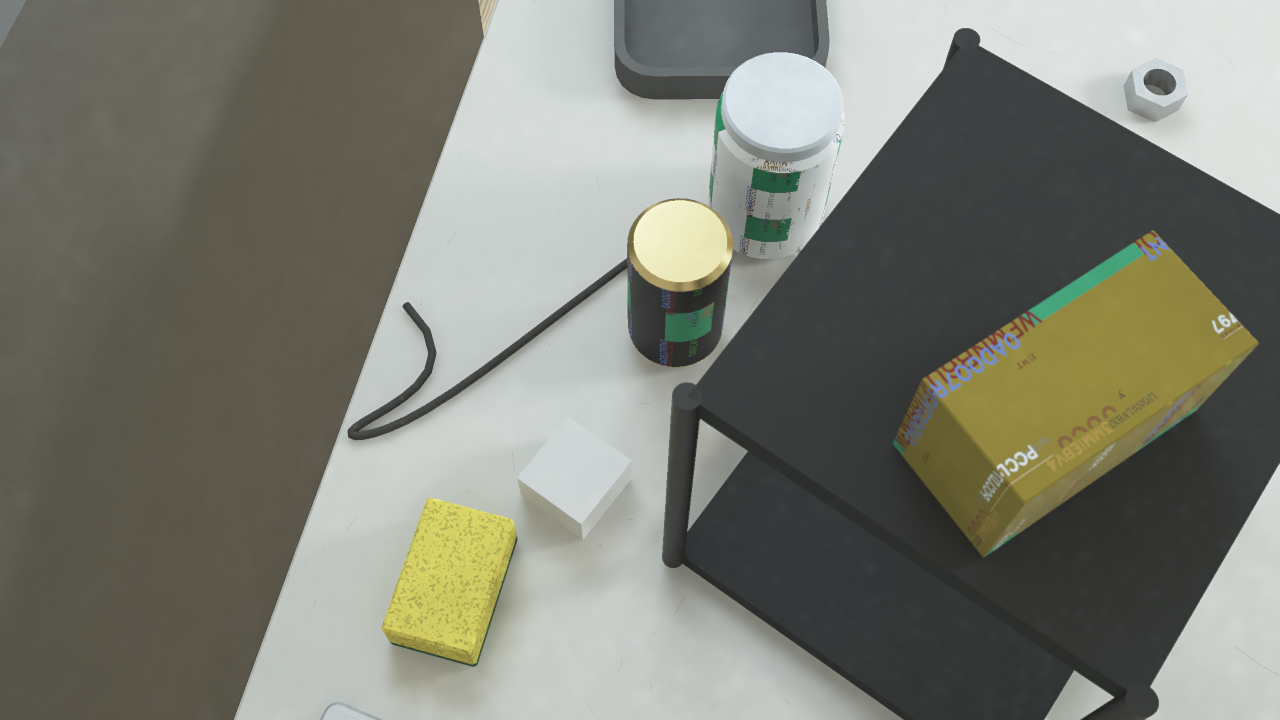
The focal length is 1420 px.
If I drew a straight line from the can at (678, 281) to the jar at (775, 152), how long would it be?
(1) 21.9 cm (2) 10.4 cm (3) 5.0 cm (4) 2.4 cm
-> 2
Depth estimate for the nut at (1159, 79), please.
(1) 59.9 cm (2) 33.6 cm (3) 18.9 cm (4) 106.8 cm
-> 4
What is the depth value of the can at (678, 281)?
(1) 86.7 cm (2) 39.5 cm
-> 1
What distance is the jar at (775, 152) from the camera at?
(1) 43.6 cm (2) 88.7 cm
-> 2
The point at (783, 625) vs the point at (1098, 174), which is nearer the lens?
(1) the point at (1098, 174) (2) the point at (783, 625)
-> 1
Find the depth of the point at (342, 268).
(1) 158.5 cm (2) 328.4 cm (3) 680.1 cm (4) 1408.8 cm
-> 1
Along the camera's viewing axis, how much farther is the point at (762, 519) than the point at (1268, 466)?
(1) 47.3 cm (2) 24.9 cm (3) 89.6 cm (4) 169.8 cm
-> 2
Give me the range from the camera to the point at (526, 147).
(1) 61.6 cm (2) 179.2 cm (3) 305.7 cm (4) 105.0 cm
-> 4
